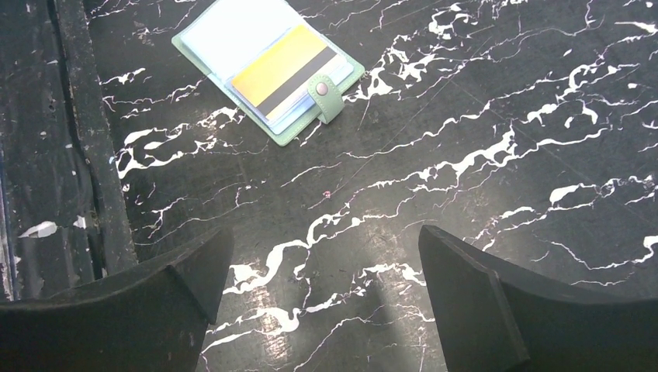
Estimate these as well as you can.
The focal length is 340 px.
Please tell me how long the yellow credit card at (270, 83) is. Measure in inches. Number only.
3.4
